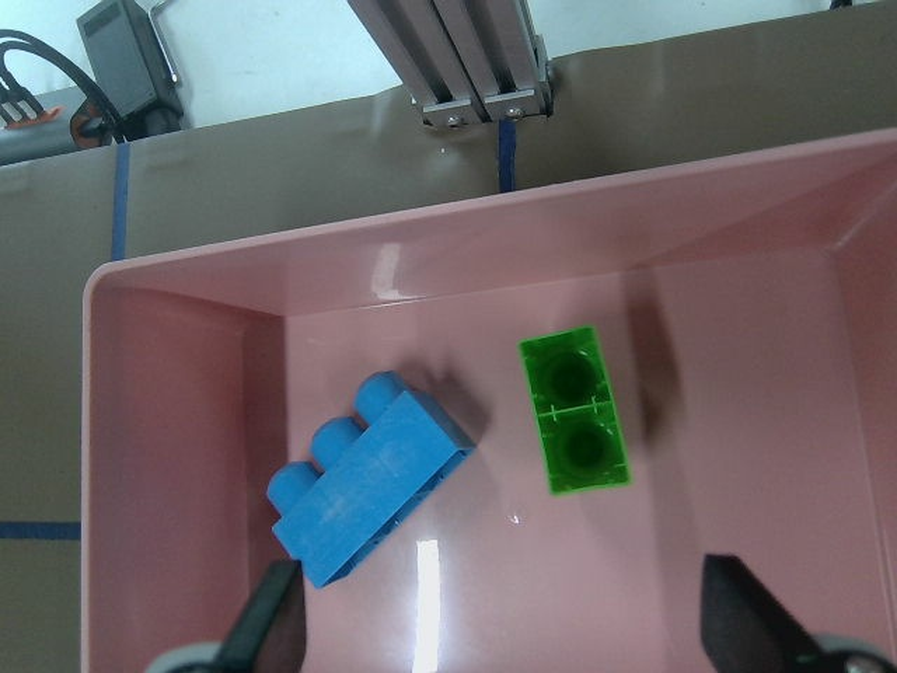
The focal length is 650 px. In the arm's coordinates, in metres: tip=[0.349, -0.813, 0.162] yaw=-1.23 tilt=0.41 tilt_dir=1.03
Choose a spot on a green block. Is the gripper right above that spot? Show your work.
Green block: pixel (571, 393)
Spot straight below the gripper: (569, 521)
Error right in the picture ≈ 0.009 m
Error up in the picture ≈ 0.055 m
Picture right, in the arm's axes = (cos(yaw), sin(yaw)) = (cos(-1.23), sin(-1.23)) = (0.334, -0.942)
Picture up, in the arm's axes = (-sin(yaw), cos(yaw)) = (0.942, 0.334)
Move = error right × picture right + error up × picture up = 0.009 × (0.334, -0.942) + 0.055 × (0.942, 0.334) = (0.055, 0.010) m
New position = tip + move = (0.349, -0.813) + (0.055, 0.010) = (0.404, -0.803) m
Distance to move = √(0.055² + 0.010²) = 0.056 m
Lined up (within 0.02 m)? 0.056 ≥ 0.02, so no
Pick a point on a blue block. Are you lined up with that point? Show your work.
Blue block: pixel (381, 468)
Spot straight below the gripper: (569, 521)
Error right in the picture ≈ -0.080 m
Error up in the picture ≈ 0.026 m
Picture right, in the arm's axes = (cos(yaw), sin(yaw)) = (cos(-1.23), sin(-1.23)) = (0.334, -0.942)
Picture up, in the arm's axes = (-sin(yaw), cos(yaw)) = (0.942, 0.334)
Move = error right × picture right + error up × picture up = -0.080 × (0.334, -0.942) + 0.026 × (0.942, 0.334) = (-0.002, 0.084) m
New position = tip + move = (0.349, -0.813) + (-0.002, 0.084) = (0.347, -0.729) m
Distance to move = √((-0.002)² + 0.084²) = 0.084 m
Lined up (within 0.02 m)? 0.084 ≥ 0.02, so no
